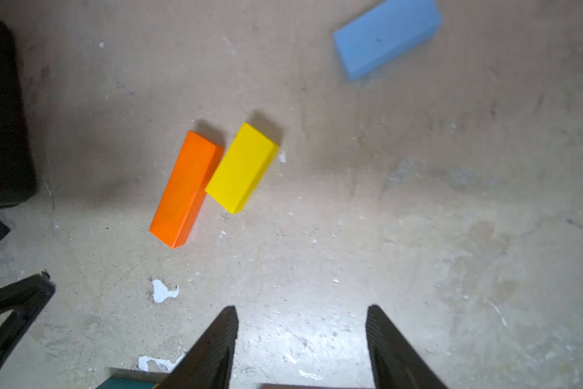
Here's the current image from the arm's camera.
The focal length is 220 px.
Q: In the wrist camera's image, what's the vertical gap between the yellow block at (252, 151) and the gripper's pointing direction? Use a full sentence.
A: Measured in the wrist cam image, the yellow block at (252, 151)'s vertical distance from the end effector's aim line is 4.1 cm up.
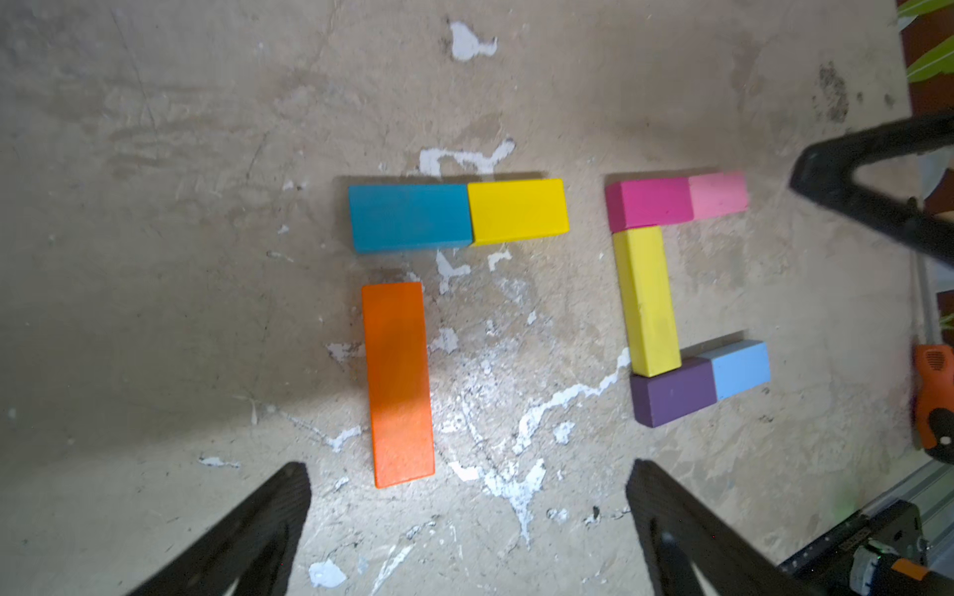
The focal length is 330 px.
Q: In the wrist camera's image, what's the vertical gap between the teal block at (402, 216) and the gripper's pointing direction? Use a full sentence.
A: Measured in the wrist cam image, the teal block at (402, 216)'s vertical distance from the end effector's aim line is 4.6 cm up.
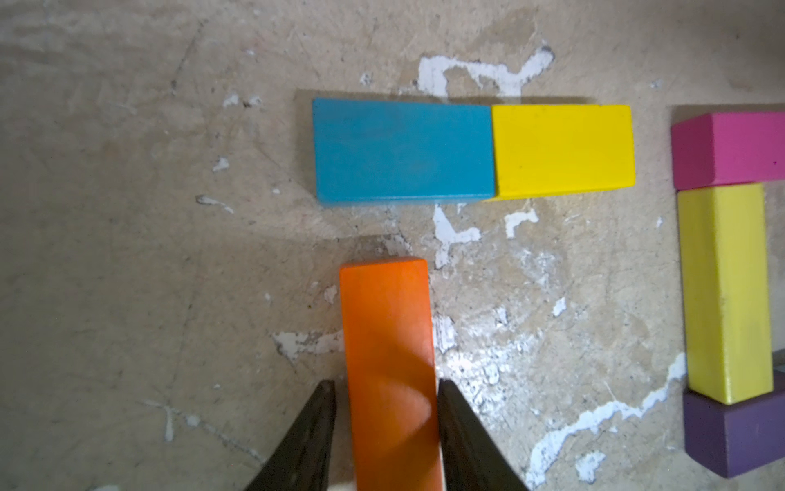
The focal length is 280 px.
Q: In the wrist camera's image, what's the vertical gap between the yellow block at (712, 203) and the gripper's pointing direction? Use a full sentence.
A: Measured in the wrist cam image, the yellow block at (712, 203)'s vertical distance from the end effector's aim line is 4.8 cm up.
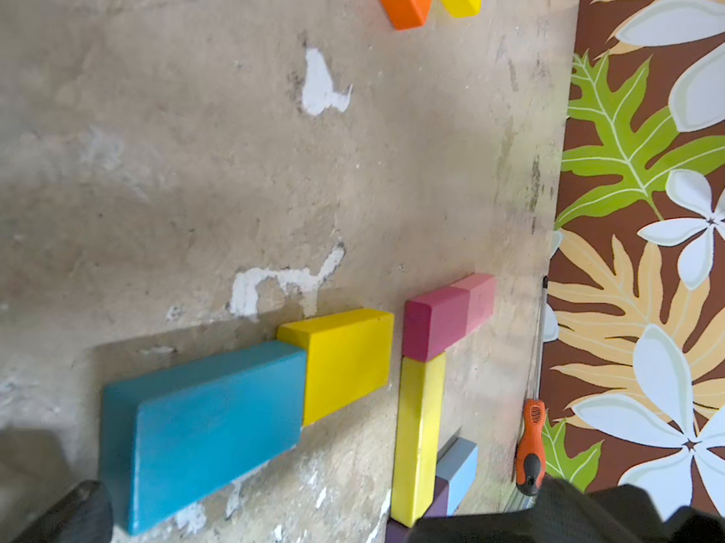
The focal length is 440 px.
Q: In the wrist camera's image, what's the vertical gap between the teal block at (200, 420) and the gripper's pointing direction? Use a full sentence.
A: Measured in the wrist cam image, the teal block at (200, 420)'s vertical distance from the end effector's aim line is 0.4 cm up.
